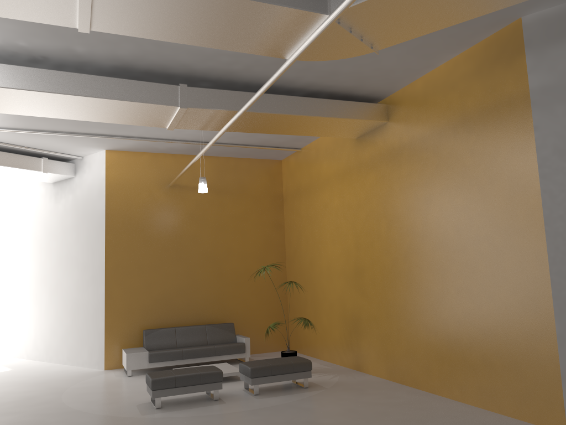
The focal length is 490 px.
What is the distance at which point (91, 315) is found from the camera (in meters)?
10.2

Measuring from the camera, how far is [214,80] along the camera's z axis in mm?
6958

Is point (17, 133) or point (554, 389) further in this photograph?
point (17, 133)

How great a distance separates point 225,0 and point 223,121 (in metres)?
3.10

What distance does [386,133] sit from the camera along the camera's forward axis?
7919 mm

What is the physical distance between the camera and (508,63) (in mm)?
5701

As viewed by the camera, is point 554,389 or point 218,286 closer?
point 554,389

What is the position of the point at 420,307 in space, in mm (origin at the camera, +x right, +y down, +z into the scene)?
(1995, 1371, 7090)

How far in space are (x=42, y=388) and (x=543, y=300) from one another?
7.79 metres

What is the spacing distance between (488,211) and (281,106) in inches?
125

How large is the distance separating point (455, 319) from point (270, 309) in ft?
18.2

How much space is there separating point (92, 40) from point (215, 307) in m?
6.61

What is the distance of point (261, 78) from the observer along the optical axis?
6.97 m

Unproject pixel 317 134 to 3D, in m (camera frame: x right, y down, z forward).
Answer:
(0.59, -1.32, 8.35)

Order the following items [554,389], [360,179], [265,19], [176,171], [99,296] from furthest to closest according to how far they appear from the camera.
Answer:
[176,171] → [99,296] → [360,179] → [554,389] → [265,19]

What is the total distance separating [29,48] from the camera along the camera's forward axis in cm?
579

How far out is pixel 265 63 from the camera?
21.3 feet

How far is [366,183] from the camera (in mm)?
8441

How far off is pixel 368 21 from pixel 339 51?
25.7 inches

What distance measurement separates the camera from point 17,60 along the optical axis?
6.09m

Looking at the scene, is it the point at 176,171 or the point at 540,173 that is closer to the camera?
the point at 540,173

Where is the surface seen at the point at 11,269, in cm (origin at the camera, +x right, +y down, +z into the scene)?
(-688, 144, 1245)

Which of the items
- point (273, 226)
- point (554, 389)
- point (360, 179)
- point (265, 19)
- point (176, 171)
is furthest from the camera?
point (273, 226)
